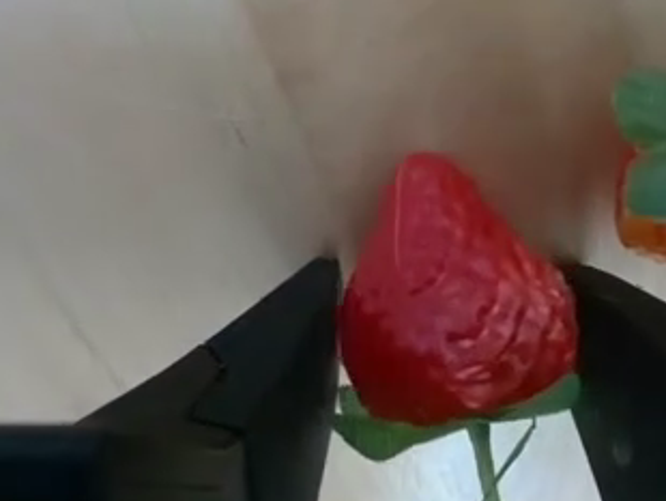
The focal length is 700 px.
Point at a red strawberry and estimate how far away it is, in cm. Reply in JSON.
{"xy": [452, 299], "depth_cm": 8.3}
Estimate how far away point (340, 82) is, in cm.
9.1
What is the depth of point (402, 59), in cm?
9.0
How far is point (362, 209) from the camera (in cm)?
10.0
